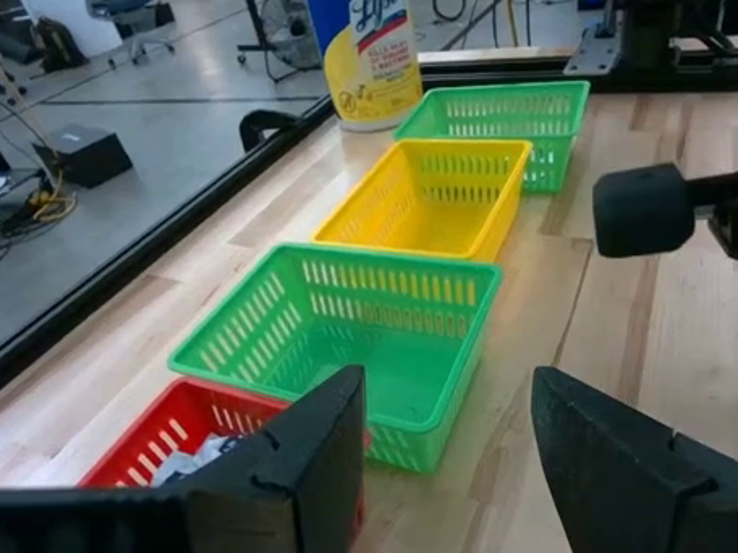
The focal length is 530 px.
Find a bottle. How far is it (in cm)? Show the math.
Location: (363, 26)
Opposite edges: (324, 69), (414, 49)
Span in the image = √((414 - 324)² + (69 - 49)²) = 92 px
True span ≈ 10.1 cm
Depth = focal length · true span / span in the image = 530 · 10.1 / 92 = 58.2 cm
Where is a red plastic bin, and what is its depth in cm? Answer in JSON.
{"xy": [198, 409], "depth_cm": 26.2}
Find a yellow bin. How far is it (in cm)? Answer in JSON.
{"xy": [428, 207], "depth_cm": 44.5}
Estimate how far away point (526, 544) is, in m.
0.225
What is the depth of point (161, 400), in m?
0.251
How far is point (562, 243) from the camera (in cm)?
38.2
